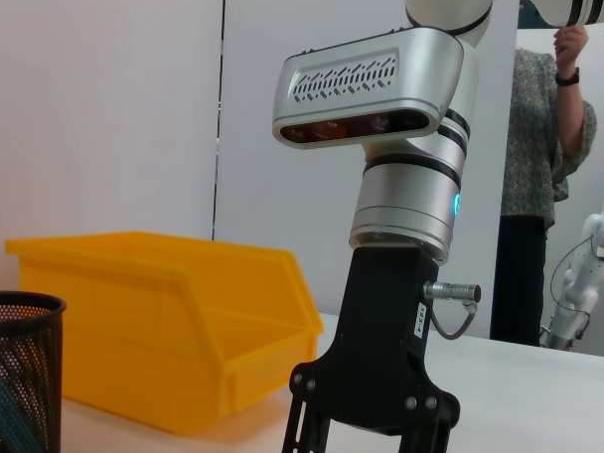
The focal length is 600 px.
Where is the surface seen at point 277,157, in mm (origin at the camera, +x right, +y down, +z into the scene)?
(-35, -99, 863)

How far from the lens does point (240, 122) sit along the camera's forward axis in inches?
34.47

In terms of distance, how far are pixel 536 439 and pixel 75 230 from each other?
47.4cm

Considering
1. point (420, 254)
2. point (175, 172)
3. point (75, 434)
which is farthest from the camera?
point (175, 172)

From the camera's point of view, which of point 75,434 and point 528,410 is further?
point 528,410

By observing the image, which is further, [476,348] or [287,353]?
[476,348]

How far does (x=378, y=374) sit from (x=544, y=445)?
23.4cm

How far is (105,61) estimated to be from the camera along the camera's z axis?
0.660m

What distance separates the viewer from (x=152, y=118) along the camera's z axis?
2.435 ft

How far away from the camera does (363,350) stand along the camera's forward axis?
0.294 meters

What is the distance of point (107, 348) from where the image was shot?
44.3cm

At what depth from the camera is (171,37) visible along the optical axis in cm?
76.5

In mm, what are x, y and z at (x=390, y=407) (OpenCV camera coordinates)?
(40, 82, 275)

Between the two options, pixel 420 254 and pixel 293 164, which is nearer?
pixel 420 254

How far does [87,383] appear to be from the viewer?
46.0cm

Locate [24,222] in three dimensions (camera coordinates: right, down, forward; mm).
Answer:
(-261, -4, 571)

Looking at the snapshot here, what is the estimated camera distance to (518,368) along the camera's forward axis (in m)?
0.635

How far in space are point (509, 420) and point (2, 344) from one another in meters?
0.379

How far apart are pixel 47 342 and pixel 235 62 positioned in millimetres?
622

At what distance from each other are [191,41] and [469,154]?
394 millimetres

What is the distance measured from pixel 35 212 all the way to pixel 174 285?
25.6cm

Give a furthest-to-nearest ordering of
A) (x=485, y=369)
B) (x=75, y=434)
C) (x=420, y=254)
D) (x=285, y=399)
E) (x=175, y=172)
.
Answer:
1. (x=175, y=172)
2. (x=485, y=369)
3. (x=285, y=399)
4. (x=75, y=434)
5. (x=420, y=254)

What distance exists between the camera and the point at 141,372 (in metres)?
0.429
